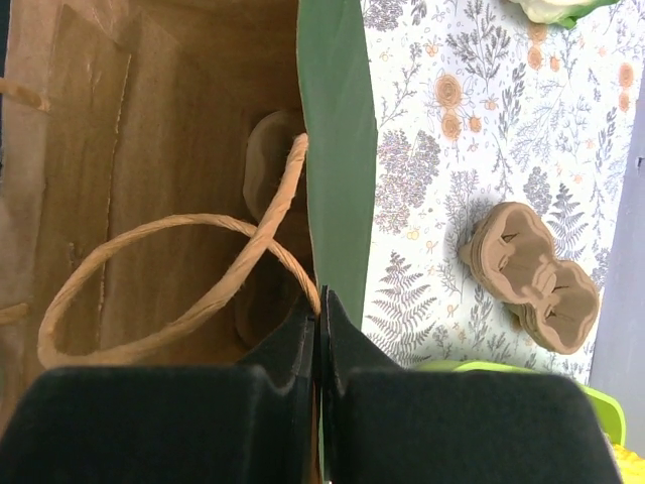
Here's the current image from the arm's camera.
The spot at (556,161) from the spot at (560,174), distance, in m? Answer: 0.021
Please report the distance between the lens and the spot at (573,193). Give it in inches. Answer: 22.8
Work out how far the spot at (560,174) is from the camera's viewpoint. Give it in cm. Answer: 56.5
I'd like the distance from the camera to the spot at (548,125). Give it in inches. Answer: 21.6
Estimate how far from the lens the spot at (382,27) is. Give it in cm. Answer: 43.7
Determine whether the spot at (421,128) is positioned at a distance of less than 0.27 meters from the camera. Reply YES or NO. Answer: NO
